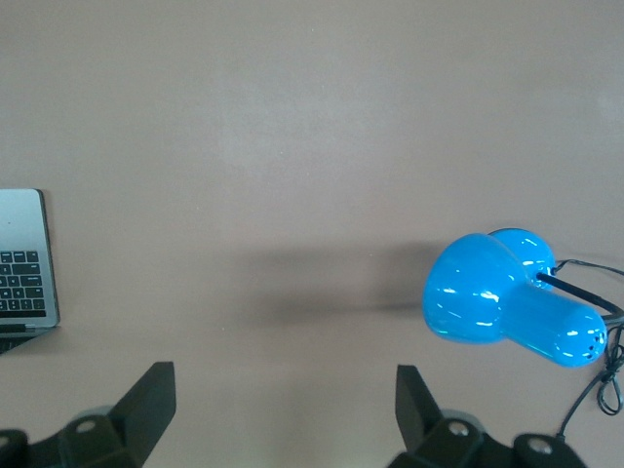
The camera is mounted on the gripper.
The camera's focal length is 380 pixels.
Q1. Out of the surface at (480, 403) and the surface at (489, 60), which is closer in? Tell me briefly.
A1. Looks like the surface at (489, 60).

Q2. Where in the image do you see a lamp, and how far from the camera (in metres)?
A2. (512, 298), 0.329 m

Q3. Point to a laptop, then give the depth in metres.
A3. (24, 256), 0.557 m

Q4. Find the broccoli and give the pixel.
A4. I don't see a broccoli.

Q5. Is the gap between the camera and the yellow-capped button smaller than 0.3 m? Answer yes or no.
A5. No yellow-capped button in view, so I can't say.

